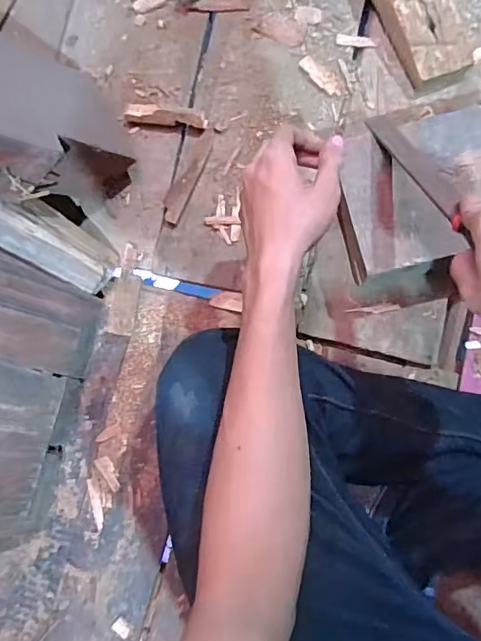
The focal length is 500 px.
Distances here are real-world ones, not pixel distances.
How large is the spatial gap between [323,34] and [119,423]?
0.54m

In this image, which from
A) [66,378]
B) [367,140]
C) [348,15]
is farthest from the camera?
[348,15]

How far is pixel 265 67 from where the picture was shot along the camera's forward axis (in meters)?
0.63

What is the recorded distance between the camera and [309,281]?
593 millimetres

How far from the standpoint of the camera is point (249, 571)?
33.5cm

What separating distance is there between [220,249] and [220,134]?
0.14m

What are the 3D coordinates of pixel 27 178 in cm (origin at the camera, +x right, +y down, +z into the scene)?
(-20.2, -13.5, 47.5)

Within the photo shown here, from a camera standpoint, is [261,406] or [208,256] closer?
[261,406]

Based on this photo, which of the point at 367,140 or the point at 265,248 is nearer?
the point at 265,248

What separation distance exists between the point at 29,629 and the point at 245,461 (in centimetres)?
43.9

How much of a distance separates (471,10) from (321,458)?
1.869 ft

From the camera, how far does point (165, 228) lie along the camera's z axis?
24.19 inches

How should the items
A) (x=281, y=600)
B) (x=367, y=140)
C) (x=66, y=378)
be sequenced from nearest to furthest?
(x=281, y=600), (x=367, y=140), (x=66, y=378)

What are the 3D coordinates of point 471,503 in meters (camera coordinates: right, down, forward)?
(0.210, 0.166, 0.454)

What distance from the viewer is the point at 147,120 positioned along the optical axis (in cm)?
62.3

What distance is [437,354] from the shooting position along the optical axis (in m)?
0.57

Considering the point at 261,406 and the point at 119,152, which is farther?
the point at 119,152

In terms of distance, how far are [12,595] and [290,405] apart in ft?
1.54

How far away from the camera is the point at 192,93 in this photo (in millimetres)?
634

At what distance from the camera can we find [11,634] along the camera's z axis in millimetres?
597

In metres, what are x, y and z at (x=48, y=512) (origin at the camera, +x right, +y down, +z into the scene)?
(-0.224, 0.224, 0.583)

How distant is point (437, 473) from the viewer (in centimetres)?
46.1

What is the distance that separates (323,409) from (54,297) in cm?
31.5
